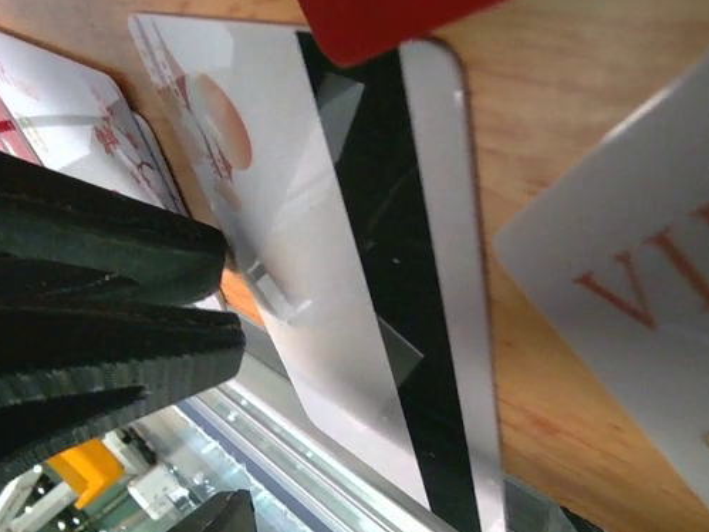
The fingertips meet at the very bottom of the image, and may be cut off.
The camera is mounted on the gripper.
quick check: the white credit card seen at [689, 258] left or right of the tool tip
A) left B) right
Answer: B
